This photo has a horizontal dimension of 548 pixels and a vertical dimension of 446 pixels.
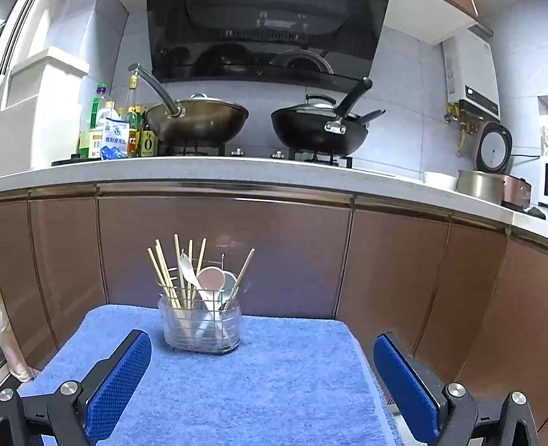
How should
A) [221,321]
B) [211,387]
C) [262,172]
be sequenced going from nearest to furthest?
[211,387]
[221,321]
[262,172]

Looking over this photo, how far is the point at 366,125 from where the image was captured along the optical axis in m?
0.746

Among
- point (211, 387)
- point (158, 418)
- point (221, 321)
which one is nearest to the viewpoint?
point (158, 418)

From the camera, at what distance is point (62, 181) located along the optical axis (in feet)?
1.510

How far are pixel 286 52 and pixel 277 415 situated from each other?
1.085 meters

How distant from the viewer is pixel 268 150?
41.29 inches

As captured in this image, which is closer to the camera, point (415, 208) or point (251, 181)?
point (251, 181)

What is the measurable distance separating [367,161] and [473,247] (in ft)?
2.029

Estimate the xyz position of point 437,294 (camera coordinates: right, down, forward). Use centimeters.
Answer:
(45.3, 18.0, 59.9)

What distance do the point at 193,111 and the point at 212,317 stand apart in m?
0.518

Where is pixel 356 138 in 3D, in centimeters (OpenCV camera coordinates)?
(24.5, -25.4, 72.7)

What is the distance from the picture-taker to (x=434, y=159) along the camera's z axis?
1096mm

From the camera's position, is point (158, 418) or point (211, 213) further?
point (211, 213)

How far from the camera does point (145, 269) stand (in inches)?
20.66

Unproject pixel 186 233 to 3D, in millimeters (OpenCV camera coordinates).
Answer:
(-178, 19, 517)

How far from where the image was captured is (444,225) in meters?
0.561

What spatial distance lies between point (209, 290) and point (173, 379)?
161mm

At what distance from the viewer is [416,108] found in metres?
1.043

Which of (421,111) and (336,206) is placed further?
(421,111)

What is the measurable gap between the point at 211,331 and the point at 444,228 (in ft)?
1.920

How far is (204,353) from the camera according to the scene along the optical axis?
16.13 inches

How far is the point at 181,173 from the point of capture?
0.486 meters

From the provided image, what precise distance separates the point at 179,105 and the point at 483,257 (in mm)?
947
